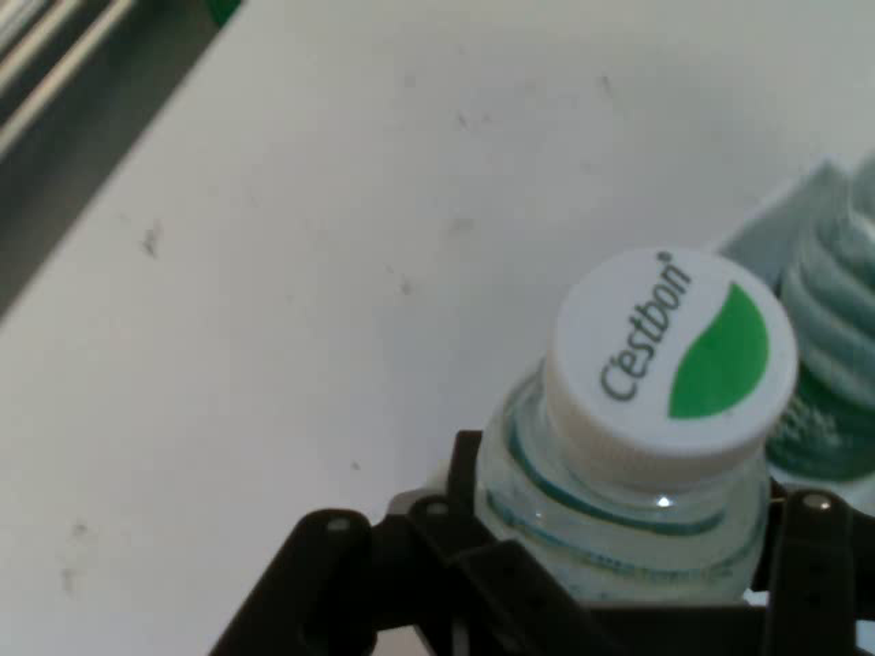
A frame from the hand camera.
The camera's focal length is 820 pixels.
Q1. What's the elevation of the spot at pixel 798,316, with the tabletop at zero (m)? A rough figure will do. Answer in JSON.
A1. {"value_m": 0.11}

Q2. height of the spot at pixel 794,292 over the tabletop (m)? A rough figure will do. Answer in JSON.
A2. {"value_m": 0.11}

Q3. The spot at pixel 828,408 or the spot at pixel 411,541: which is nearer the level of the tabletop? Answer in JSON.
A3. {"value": "spot at pixel 828,408"}

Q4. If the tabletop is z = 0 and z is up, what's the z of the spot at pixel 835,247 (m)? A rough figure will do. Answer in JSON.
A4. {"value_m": 0.13}

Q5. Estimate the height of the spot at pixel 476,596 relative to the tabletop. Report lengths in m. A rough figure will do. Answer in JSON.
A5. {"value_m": 0.22}

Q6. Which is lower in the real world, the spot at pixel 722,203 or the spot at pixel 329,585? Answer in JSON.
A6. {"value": "spot at pixel 722,203"}

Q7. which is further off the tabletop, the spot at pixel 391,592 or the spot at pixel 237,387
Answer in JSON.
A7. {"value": "spot at pixel 391,592"}

